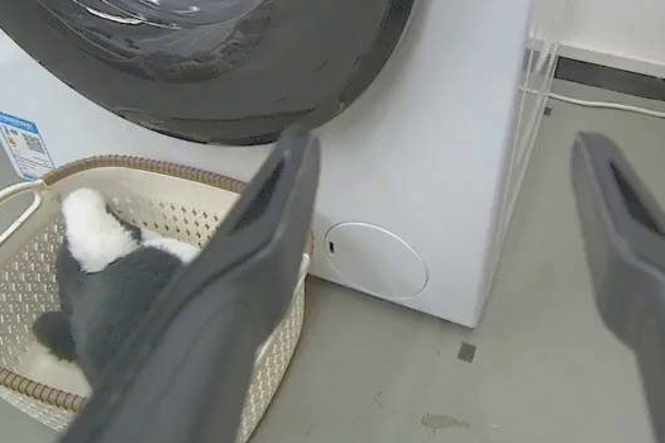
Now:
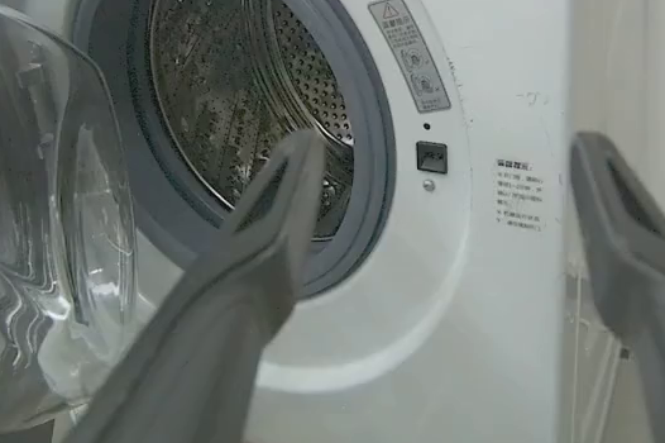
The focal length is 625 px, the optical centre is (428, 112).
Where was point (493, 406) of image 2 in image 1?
[450, 120]
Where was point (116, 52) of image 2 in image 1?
out of view
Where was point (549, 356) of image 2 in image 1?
[510, 69]
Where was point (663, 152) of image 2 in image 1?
out of view
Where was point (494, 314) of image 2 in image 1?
[461, 29]
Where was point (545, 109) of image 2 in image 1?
out of view
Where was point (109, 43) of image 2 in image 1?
out of view
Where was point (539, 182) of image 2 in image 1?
out of view
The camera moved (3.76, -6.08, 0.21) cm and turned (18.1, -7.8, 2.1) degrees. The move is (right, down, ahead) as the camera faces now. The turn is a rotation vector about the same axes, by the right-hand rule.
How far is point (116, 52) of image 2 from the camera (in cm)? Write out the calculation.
Same point in image 1: out of view, so can't triangulate
Depth ≈ 58.3 cm
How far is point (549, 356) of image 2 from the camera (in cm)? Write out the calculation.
Same point in image 1: (510, 69)
Lens distortion: small
With the camera's turn undone = (510, 69) rotated by (-18.1, 7.8, -2.1) degrees = (605, 267)
Shift in y = 267 - 356 = -89 px
Pixels from centre = 267 - 112 = 155 px
Depth = (focal length · move down - pixels from centre · move ahead) / shift = (625 · (-6.08) - 155 · 0.21) / (-89) = (-3800 - 32.55) / (-89) = -3832.55 / (-89) = 43.1 cm
